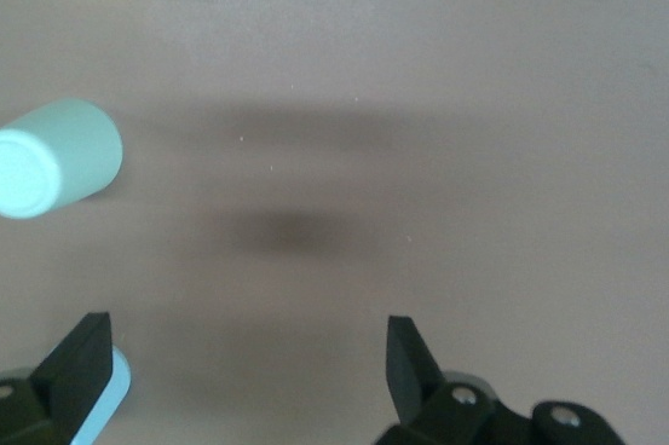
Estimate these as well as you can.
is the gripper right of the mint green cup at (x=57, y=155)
yes
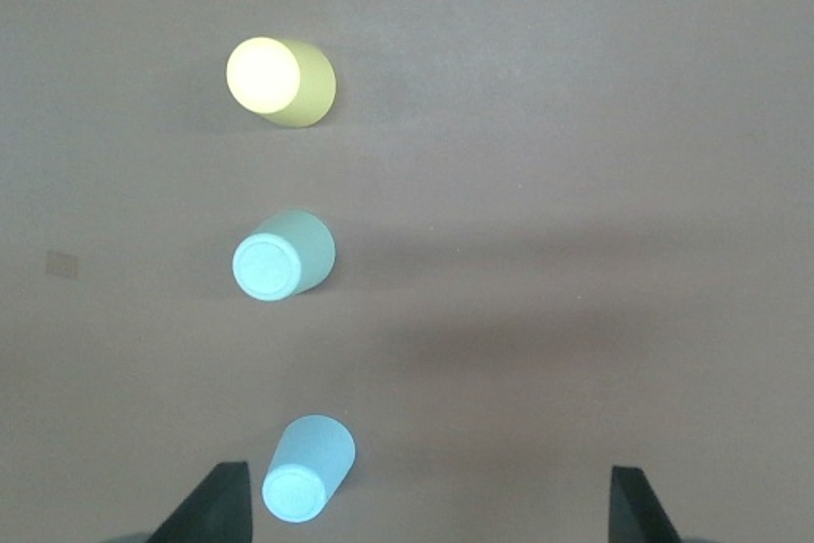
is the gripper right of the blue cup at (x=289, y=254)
yes
